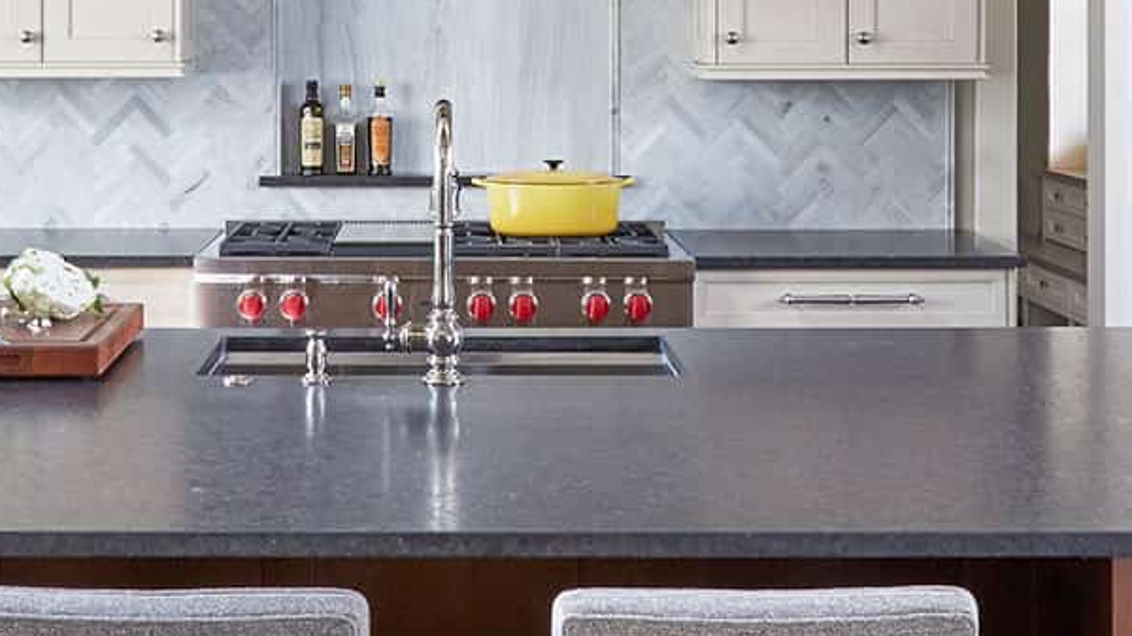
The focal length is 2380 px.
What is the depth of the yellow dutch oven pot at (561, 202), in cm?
546.5
